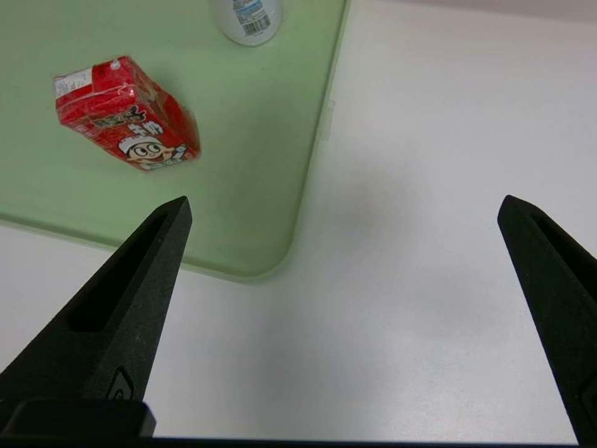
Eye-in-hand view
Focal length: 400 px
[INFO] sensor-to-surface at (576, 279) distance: 0.078 m.
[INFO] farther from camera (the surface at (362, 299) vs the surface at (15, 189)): The surface at (15, 189).
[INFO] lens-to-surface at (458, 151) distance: 0.278 m.
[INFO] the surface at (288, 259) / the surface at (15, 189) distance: 0.225 m.
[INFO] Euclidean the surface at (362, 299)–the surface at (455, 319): 0.062 m.
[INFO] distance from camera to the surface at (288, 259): 0.283 m.
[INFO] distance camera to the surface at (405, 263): 0.272 m.
